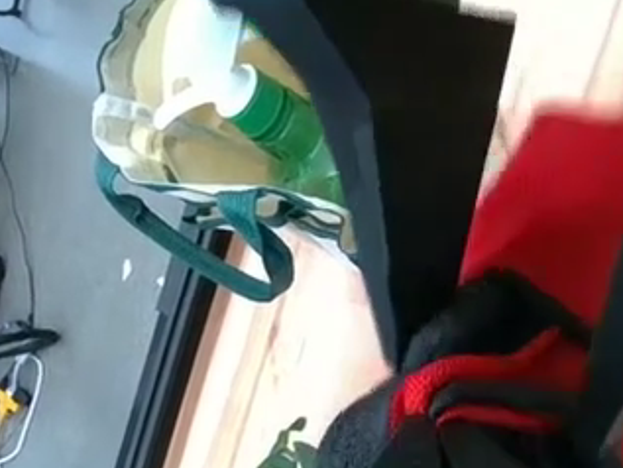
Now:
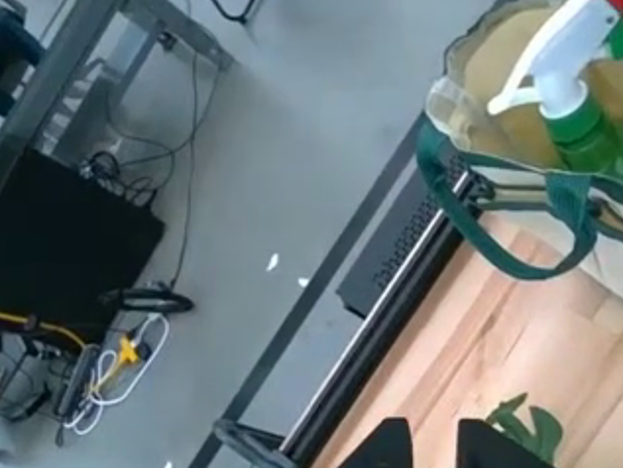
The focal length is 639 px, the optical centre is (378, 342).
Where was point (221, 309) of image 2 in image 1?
[88, 332]
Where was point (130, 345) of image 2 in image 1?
[7, 394]
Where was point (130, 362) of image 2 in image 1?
[13, 413]
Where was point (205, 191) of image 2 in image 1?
[33, 211]
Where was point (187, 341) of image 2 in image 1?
[65, 374]
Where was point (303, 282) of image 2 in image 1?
[160, 281]
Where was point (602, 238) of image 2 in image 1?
[315, 241]
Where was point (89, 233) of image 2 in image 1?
out of view
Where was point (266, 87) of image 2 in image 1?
[62, 82]
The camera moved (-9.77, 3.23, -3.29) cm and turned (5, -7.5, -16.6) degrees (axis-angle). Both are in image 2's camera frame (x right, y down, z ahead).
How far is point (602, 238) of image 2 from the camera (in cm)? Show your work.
Match in image 1: (315, 241)
Lens distortion: small
Without the rotation = (315, 241) rotated by (-5, 7.5, 16.6) degrees = (421, 295)
Parallax in x = 421 - 602 = -181 px
Pixels from centre = 421 - 378 = 43 px
Depth = (focal length * move right - pixels from centre * move ahead) / parallax = (639 * (-9.77) - 43 * (-3.29)) / (-181) = (-6243.03 - (-141.47)) / (-181) = -6101.56 / (-181) = 33.7 cm
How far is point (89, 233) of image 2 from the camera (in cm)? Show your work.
Match in image 1: out of view, so can't triangulate
Depth: about 224.0 cm
